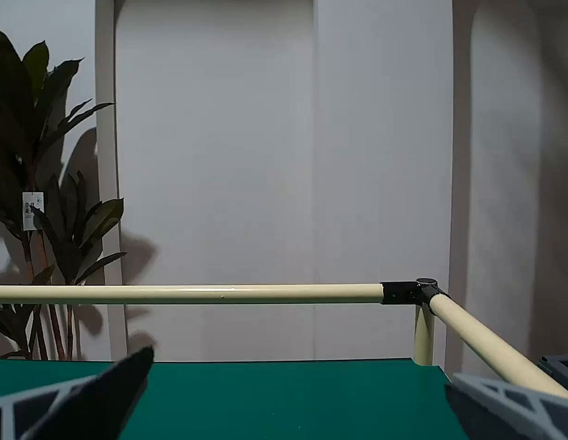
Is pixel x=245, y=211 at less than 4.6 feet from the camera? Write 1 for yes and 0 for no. 0
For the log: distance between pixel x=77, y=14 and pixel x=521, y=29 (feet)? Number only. 6.1
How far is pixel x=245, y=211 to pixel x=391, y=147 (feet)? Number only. 2.2
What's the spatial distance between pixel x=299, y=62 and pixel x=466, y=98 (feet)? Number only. 2.5
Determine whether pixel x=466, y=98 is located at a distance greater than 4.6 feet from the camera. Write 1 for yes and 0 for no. 1
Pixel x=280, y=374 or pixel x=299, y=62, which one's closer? pixel x=280, y=374
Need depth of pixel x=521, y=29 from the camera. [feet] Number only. 6.4
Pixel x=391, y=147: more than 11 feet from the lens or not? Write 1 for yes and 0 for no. 0
